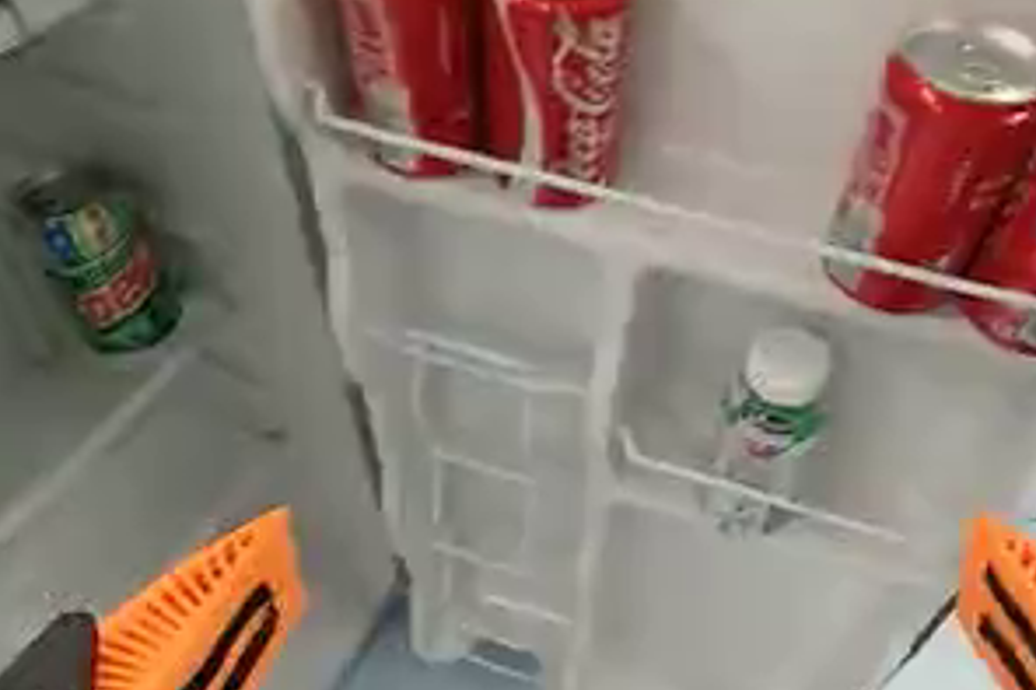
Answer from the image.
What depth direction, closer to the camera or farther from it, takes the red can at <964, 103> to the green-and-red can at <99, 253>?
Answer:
Farther.
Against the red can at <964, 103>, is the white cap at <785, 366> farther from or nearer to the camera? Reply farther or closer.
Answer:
Farther.
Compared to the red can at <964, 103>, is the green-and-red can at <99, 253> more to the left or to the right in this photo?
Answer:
Left.
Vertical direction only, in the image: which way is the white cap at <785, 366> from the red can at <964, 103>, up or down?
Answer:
Down.
